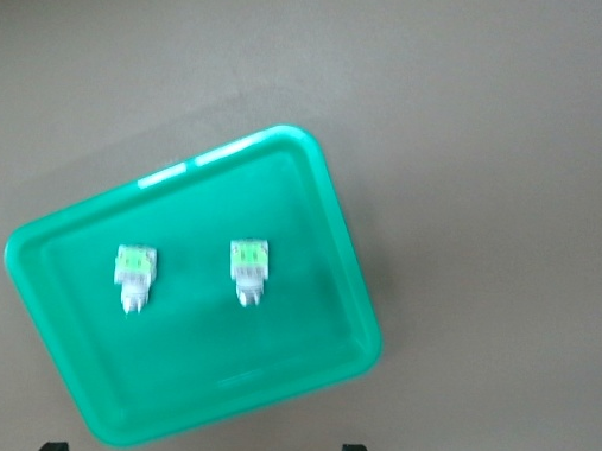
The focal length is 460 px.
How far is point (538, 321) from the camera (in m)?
0.480
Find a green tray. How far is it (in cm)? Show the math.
Position in the image: (191, 361)
Endpoints: (44, 341), (349, 240)
Apparent size = √((349 - 44)² + (341 - 240)²) = 321 px
Real size ≈ 33.1 cm
Distance from the camera = focal length · real size / apparent size = 460 · 33.1 / 321 = 47.4 cm
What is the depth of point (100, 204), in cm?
44.9
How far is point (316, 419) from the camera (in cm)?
52.3
